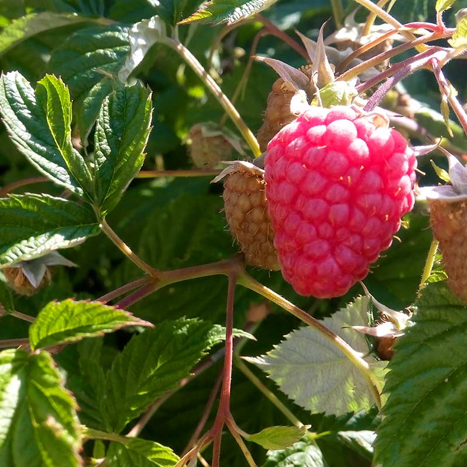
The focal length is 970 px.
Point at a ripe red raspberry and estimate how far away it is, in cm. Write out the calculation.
Location: (336, 197)
Edges: (315, 295), (352, 110)
Span in the image = sqrt((352 - 315)**2 + (295 - 110)**2) = 189 px
Real span ~ 2.5 cm
Distance = focal length * real span / span in the image = 970 * 2.5 / 189 = 12.8 cm
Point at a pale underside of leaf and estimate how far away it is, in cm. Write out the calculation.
Location: (323, 365)
Edges: (283, 390), (365, 338)
Span in the image = sqrt((365 - 283)**2 + (390 - 338)**2) = 97 px
Real span ~ 1.6 cm
Distance = focal length * real span / span in the image = 970 * 1.6 / 97 = 16.0 cm
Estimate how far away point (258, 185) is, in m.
0.142
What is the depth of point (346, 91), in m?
0.131
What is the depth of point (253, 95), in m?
0.211
